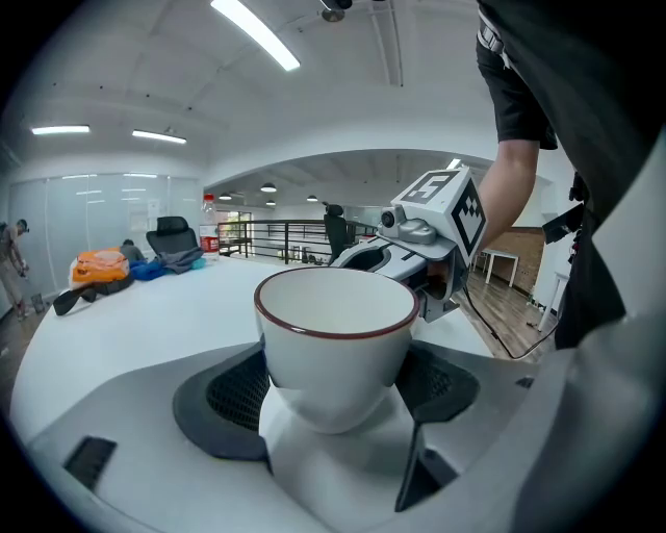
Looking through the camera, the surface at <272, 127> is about 247.3 centimeters away.
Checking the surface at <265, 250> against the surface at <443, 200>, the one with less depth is the surface at <443, 200>.
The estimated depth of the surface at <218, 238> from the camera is 46.1 centimeters.
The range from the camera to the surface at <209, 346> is 14.4 centimeters.
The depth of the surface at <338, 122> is 210.6 centimeters.
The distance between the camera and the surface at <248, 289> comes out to 29.9 centimeters.
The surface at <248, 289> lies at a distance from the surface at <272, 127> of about 378.2 centimeters.
